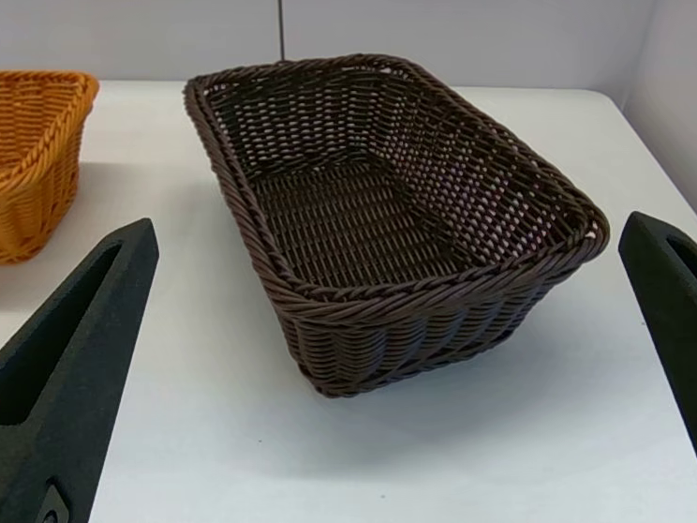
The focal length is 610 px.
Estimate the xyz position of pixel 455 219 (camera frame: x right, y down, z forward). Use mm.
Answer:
(77, -30, 440)

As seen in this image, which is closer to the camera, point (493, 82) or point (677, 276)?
point (677, 276)

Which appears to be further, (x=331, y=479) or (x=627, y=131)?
(x=627, y=131)

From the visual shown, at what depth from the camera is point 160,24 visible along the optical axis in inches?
25.75

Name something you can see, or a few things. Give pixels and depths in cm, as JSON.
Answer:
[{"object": "dark brown basket", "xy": [388, 211], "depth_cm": 48.8}]

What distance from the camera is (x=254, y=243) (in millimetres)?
301

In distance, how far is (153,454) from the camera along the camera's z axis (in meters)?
0.316

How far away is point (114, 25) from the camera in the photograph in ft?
2.152

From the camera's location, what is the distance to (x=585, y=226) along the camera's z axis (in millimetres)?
323

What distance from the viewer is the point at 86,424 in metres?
0.089

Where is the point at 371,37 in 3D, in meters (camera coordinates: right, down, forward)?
(0.024, -0.246, 0.662)

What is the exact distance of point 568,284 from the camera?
428 millimetres

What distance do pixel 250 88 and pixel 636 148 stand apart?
0.369 meters

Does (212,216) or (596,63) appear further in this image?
(596,63)

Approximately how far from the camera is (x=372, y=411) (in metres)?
0.339

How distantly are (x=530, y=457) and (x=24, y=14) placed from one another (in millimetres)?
670

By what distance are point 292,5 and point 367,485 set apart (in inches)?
20.30

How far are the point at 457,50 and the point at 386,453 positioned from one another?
49.5 centimetres
